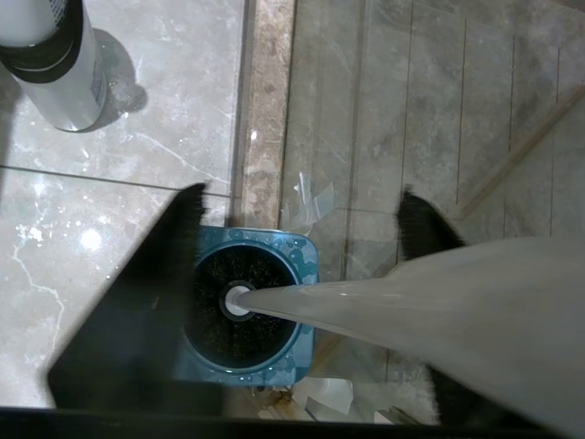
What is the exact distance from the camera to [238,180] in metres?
0.422

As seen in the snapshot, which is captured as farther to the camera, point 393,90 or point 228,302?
point 393,90

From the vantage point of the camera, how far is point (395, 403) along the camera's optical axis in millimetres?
463

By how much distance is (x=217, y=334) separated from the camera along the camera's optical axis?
10.30 inches

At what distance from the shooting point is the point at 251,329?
0.269 m

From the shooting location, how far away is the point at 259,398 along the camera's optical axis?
38.3 cm

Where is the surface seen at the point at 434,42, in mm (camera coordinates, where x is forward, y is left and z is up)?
(524, -186, 234)

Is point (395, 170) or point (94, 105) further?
point (395, 170)

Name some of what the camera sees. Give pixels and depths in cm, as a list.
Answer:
- cleaner (48, 60): 24.2 cm
- stone threshold (262, 121): 41.7 cm

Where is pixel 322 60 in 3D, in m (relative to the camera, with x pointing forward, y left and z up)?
(0.447, -0.032, 0.183)

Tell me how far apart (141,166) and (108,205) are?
55 mm

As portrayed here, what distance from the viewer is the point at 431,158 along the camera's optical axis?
0.512 meters

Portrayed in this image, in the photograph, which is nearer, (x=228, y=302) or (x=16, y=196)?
(x=228, y=302)

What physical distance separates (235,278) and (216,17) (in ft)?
1.129

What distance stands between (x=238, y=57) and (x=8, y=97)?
0.252 metres

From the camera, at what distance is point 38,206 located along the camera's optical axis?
371mm

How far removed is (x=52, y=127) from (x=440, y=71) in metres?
0.477

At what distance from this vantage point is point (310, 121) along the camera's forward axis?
436mm
